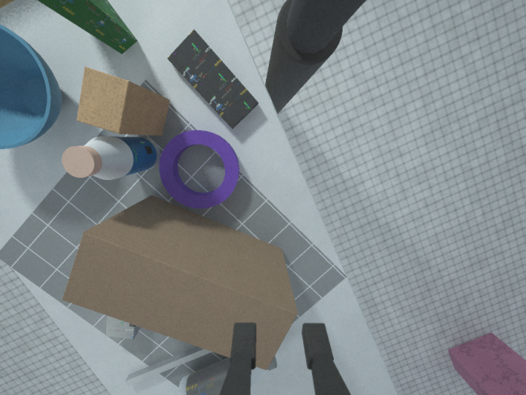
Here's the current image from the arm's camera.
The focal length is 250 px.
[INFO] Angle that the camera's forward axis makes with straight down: 13 degrees
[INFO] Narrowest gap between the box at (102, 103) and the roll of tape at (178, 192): 0.018 m
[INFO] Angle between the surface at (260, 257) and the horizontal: 90 degrees
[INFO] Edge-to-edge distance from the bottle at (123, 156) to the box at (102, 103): 0.010 m
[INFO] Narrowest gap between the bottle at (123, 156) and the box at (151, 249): 0.041 m
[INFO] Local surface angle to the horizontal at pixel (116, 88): 0 degrees
